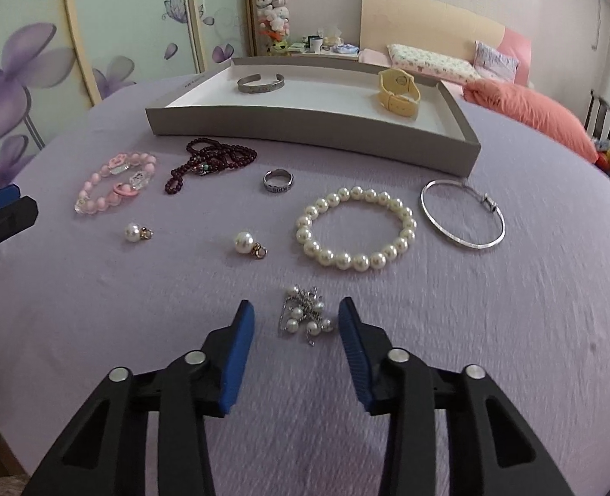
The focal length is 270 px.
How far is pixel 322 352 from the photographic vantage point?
11.8 cm

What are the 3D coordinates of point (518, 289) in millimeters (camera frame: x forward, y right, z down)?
(133, 142, 29)

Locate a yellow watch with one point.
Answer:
[398,90]

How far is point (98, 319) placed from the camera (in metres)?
0.120

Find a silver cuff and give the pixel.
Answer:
(261, 82)

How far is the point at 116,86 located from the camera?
0.713 metres

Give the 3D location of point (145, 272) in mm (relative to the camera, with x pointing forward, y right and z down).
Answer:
(141, -98, 16)

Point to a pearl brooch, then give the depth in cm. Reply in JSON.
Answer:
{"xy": [306, 315], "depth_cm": 12.9}

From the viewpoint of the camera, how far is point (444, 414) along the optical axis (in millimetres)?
95

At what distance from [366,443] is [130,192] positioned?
0.232m

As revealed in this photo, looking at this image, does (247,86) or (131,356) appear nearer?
(131,356)

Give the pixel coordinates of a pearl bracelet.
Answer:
(355,233)

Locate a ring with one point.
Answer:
(279, 181)

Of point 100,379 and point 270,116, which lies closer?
point 100,379

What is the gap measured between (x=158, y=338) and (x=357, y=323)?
10.0cm

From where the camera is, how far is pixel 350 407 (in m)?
0.102

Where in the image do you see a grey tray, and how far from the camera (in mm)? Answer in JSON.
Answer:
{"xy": [309, 126], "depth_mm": 200}

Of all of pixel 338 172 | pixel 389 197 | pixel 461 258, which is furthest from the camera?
pixel 338 172

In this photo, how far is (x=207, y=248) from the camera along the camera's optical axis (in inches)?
6.03

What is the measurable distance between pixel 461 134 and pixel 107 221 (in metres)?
0.328

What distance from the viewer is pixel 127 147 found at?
236 mm

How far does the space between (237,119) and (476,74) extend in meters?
1.912

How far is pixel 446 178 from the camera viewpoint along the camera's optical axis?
195 mm
